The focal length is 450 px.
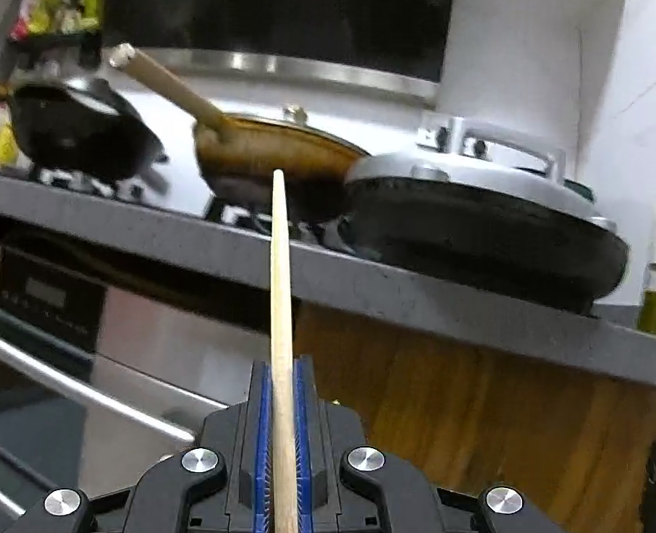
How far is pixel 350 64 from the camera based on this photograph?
0.91 m

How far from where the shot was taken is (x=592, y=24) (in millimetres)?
803

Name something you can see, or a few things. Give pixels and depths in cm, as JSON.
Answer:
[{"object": "wooden chopstick", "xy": [282, 293], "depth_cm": 14.5}]

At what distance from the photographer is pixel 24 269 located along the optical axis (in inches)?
17.47

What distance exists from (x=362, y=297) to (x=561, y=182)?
9.96 inches

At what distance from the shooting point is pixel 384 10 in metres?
0.83

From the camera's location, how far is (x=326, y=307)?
0.39 m

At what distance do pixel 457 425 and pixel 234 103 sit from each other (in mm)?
919

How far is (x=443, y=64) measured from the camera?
858 mm

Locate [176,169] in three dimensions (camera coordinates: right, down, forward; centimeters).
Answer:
(-36.6, -23.7, 102.4)

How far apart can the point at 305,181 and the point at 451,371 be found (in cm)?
35.0

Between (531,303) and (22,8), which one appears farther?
(22,8)

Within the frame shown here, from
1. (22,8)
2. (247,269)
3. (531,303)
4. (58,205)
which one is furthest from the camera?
(22,8)

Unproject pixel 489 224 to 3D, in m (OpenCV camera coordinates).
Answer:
(0.123, -0.032, 0.323)

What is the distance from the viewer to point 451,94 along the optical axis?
0.94 metres

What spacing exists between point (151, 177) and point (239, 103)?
0.28m

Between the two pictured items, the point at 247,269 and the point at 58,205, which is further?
the point at 58,205

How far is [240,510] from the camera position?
70 mm
